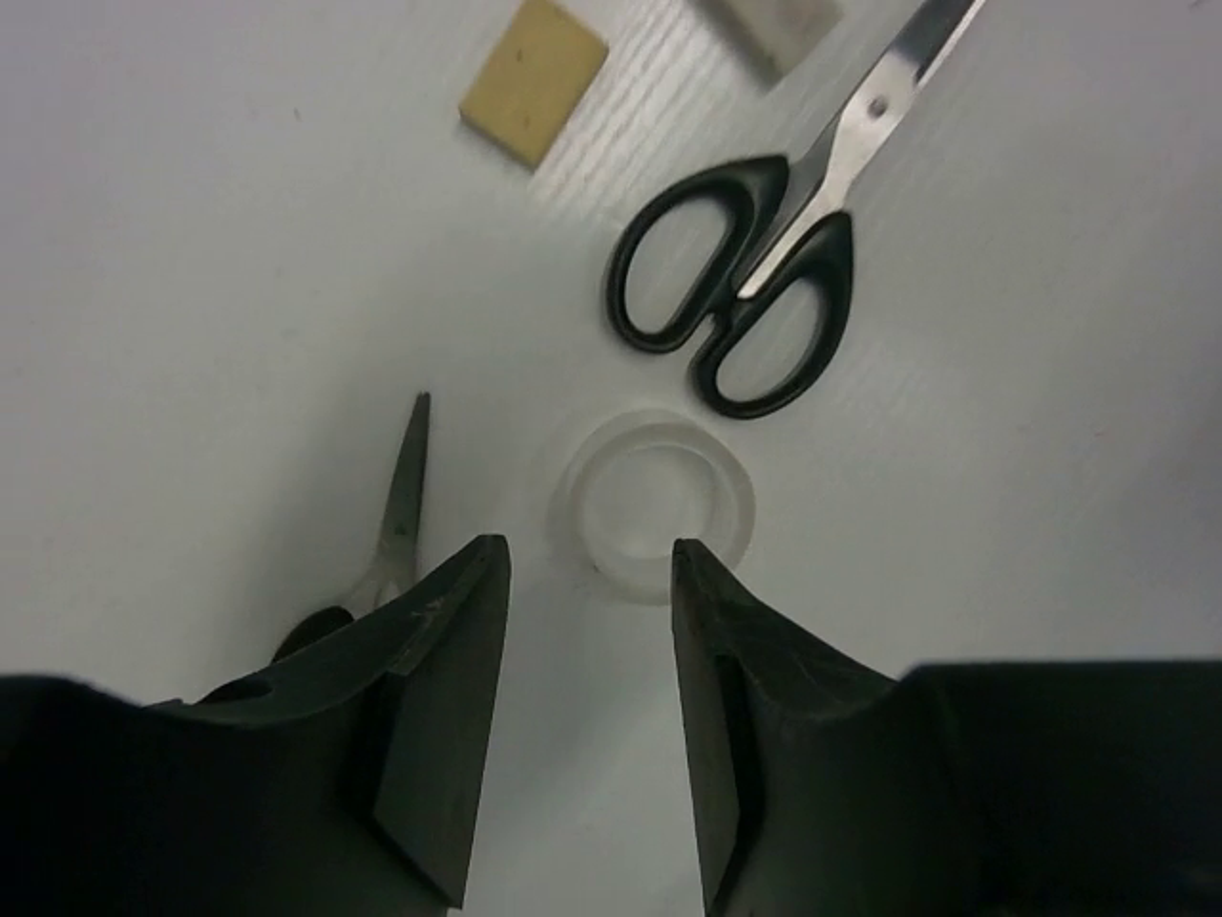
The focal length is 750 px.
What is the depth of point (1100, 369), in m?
0.216
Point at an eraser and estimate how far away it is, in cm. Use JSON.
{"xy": [541, 67], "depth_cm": 16.9}
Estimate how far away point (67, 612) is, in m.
0.204
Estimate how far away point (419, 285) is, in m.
0.190
